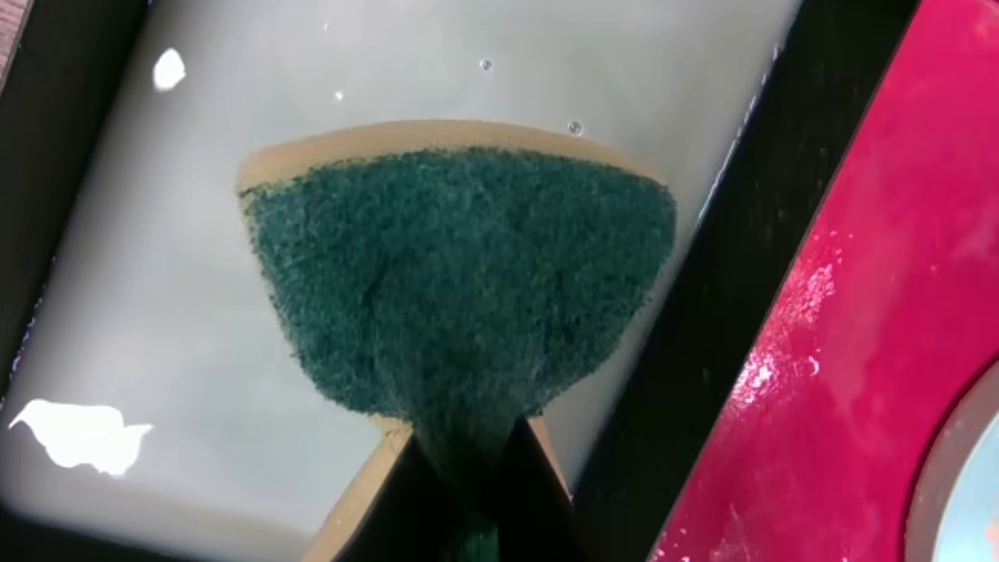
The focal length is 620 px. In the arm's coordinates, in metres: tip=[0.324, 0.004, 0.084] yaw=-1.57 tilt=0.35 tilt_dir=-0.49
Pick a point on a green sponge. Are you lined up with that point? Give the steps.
Green sponge: pixel (458, 272)
Where the gripper would land: (419, 298)
Offset right in the image ≈ -0.002 m
Offset up in the image ≈ 0.029 m
Image right, in the arm's axes = (cos(yaw), sin(yaw)) = (cos(-1.57), sin(-1.57)) = (0.001, -1.000)
Image up, in the arm's axes = (-sin(yaw), cos(yaw)) = (1.000, 0.001)
Move = offset right × image right + offset up × image up = -0.002 × (0.001, -1.000) + 0.029 × (1.000, 0.001) = (0.029, 0.002) m
Target = tip + move = (0.324, 0.004) + (0.029, 0.002) = (0.353, 0.006) m
Distance to move = √(0.029² + 0.002²) = 0.029 m
Lined up (within 0.02 m)? 0.029 ≥ 0.02, so no
